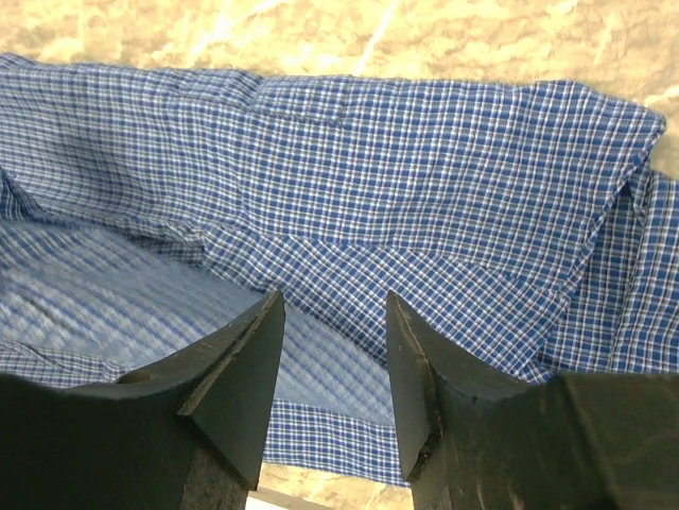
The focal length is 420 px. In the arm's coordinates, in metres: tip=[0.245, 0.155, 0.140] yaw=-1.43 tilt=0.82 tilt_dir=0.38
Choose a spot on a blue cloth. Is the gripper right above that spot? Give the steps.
Blue cloth: pixel (171, 196)
Where the gripper would land: (383, 268)
Error right in the image ~ -0.145 m
Error up in the image ~ 0.045 m
Image right, in the arm's axes = (cos(yaw), sin(yaw)) = (cos(-1.43), sin(-1.43)) = (0.140, -0.990)
Image up, in the arm's axes = (-sin(yaw), cos(yaw)) = (0.990, 0.140)
Move = error right * image right + error up * image up = -0.145 * (0.140, -0.990) + 0.045 * (0.990, 0.140) = (0.024, 0.150) m
Target = tip + move = (0.245, 0.155) + (0.024, 0.150) = (0.269, 0.305) m
Distance to move = sqrt(0.024**2 + 0.150**2) = 0.152 m
Lined up (within 0.02 m)? 0.152 >= 0.02, so no
